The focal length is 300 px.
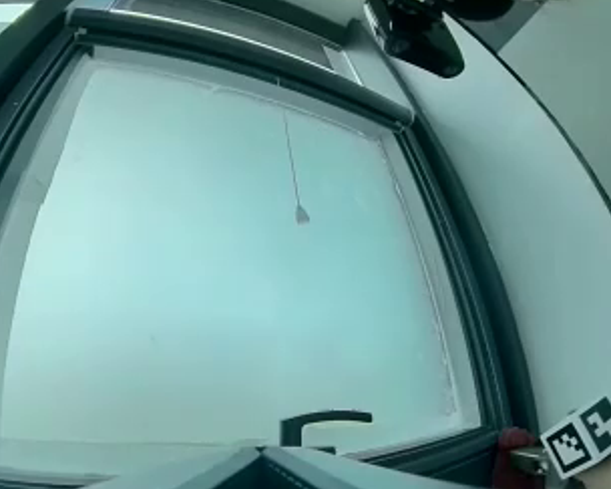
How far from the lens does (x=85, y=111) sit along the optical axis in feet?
1.468

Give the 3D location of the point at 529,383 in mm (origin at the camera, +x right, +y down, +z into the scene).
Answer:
(430, 236, 480)

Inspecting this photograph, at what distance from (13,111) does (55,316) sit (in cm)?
29.5

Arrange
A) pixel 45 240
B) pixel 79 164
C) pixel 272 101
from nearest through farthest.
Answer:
pixel 45 240
pixel 79 164
pixel 272 101

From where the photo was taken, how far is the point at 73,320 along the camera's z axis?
0.929 ft

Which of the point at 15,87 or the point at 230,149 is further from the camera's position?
the point at 230,149

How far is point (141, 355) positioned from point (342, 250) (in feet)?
1.254

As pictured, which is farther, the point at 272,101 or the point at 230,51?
the point at 272,101

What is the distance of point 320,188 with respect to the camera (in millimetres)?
622

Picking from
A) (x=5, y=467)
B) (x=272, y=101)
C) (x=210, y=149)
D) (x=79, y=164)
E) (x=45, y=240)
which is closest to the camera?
(x=5, y=467)

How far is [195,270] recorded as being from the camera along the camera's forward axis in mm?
397

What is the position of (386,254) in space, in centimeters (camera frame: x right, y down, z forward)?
(16.5, 1.8, 62.3)

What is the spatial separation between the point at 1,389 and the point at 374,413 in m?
0.503

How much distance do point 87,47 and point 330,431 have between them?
0.816 metres

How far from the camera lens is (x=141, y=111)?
50.6 centimetres

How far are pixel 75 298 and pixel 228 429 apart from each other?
0.248 meters

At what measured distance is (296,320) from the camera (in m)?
0.436

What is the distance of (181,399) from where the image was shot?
30.0 centimetres

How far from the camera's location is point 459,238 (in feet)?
2.091

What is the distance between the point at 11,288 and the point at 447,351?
72.9 cm

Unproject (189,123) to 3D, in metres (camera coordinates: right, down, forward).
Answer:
(-0.210, -0.236, 0.545)

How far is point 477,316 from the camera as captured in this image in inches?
21.56

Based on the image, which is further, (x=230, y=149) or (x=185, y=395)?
(x=230, y=149)
